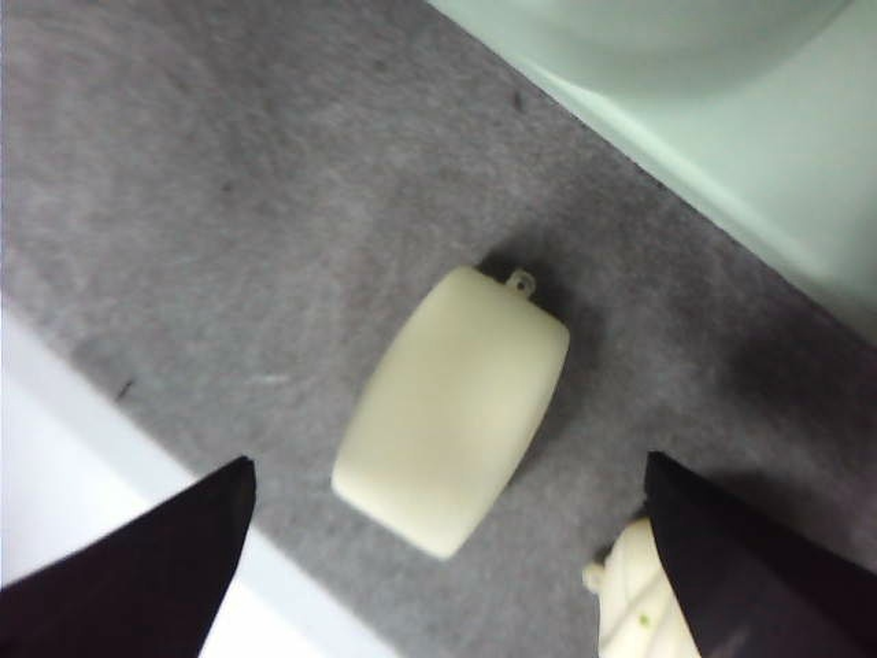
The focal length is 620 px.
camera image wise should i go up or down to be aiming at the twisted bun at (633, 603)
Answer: Down in the wrist-cam view.
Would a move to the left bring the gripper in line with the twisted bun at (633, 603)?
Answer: no
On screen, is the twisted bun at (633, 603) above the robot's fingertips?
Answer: No.
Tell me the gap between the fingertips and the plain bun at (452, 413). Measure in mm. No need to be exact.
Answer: I estimate 12 mm.
